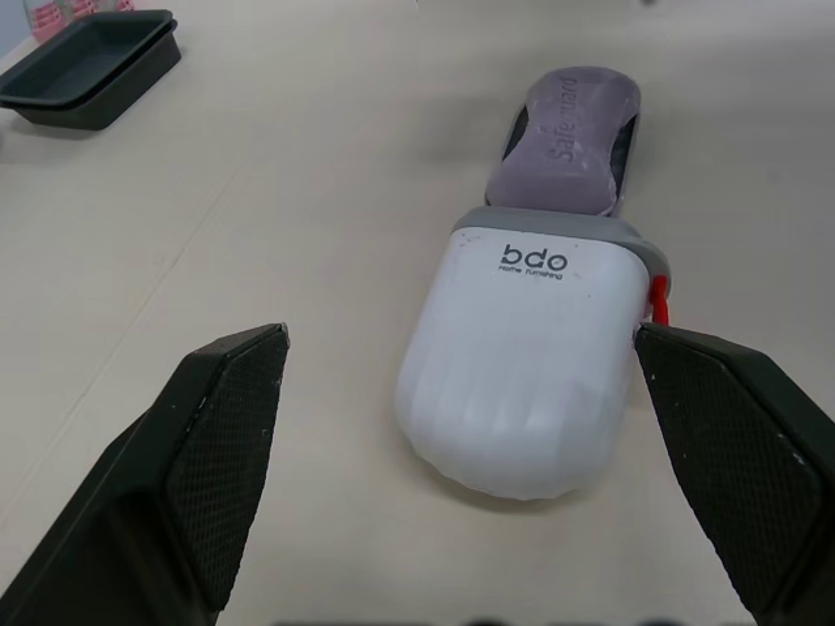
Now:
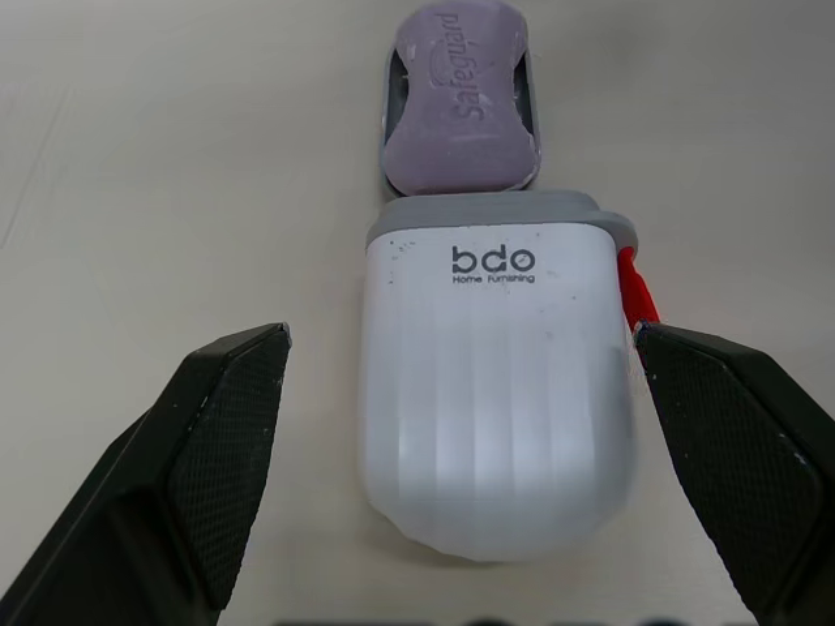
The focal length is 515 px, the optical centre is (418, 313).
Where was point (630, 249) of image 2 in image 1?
[664, 278]
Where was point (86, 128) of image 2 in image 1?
[288, 137]
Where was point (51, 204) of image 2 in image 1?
[251, 184]
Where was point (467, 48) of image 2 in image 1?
[576, 106]
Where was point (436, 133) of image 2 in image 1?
[532, 168]
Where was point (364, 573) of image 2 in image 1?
[376, 474]
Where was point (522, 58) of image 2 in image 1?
[631, 120]
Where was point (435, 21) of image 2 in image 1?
[555, 83]
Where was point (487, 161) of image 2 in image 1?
[565, 193]
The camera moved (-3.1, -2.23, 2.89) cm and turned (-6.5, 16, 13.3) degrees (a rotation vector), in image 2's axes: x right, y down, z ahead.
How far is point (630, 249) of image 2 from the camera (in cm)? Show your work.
Match in image 1: (664, 278)
Lens distortion: small
Corrected for the turn = (664, 278) rotated by (6.5, -16, -13.3) degrees = (489, 188)
Disparity in x = 489 - 630 = -141 px
Pixels from centre = 489 - 418 = 71 px
Depth = (focal length * move right - pixels from centre * move ahead) / disparity = (515 * (-3.1) - 71 * 2.89) / (-141) = (-1596.5 - 205.19) / (-141) = -1801.69 / (-141) = 12.8 cm
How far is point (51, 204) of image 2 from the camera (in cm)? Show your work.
Match in image 1: (251, 184)
Lens distortion: small
Corrected for the turn = (251, 184) rotated by (6.5, -16, -13.3) degrees = (22, 164)
Disparity in y = 164 - 204 = -40 px
Pixels from centre = 164 - 313 = -149 px
Depth = (focal length * move down - pixels from centre * move ahead) / disparity = (515 * (-2.23) - (-149) * 2.89) / (-40) = (-1148.45 - (-430.61)) / (-40) = -717.84 / (-40) = 17.9 cm
